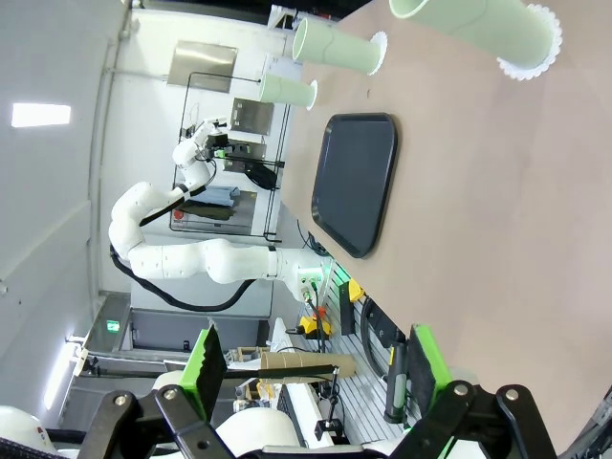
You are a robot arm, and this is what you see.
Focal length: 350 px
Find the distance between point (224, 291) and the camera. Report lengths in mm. About 4741 millimetres.
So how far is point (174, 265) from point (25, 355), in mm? About 2316 millimetres.
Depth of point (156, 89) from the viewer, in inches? About 147.2 inches.
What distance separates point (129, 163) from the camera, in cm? About 392.4 centimetres.
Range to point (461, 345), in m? About 0.370 metres.
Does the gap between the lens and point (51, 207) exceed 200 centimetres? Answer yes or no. Yes.
